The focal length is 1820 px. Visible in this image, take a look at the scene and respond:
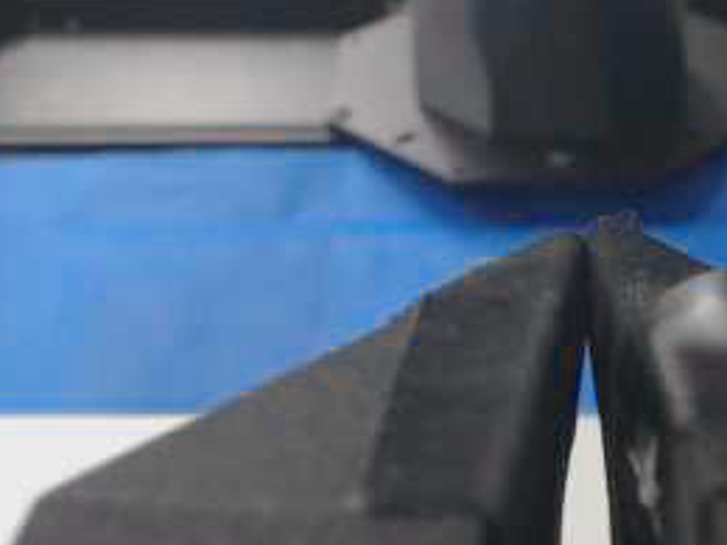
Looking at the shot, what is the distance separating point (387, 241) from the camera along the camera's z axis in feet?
2.400

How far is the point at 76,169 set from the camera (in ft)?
2.602

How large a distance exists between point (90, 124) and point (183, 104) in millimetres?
44

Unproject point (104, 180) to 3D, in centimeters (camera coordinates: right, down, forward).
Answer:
(-10.9, -3.9, 78.5)

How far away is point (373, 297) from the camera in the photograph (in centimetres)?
69.4

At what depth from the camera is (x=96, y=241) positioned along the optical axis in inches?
29.22

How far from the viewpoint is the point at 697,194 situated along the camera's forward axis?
0.723 m

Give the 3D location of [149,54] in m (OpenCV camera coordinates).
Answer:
(-0.102, -0.105, 0.887)

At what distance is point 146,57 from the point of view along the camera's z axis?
887mm

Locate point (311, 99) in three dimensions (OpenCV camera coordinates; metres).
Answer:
(-0.024, -0.079, 0.838)

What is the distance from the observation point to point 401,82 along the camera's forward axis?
2.607 ft

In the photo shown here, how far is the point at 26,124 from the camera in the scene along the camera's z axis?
826 mm

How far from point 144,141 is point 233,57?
0.305 feet

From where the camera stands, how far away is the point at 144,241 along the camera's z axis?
0.740 m
